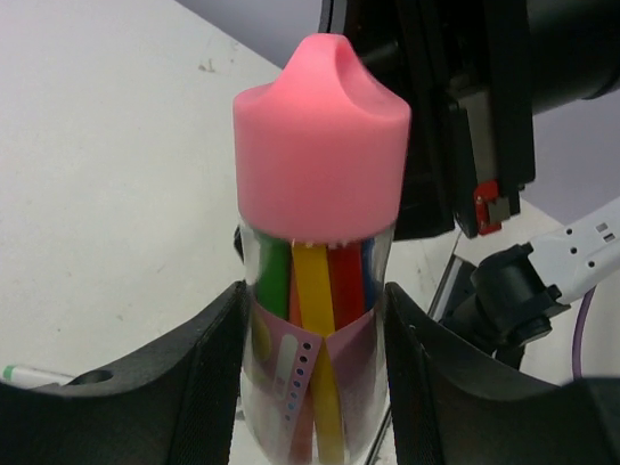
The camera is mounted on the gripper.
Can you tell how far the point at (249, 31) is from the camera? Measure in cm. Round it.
About 76 centimeters.
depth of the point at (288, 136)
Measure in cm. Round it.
About 9 centimeters.
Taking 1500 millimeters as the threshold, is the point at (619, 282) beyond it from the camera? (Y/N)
N.
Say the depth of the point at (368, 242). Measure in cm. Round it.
About 11 centimeters.
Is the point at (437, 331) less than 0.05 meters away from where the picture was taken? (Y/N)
N.
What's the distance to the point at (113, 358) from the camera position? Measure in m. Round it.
About 0.40 meters.
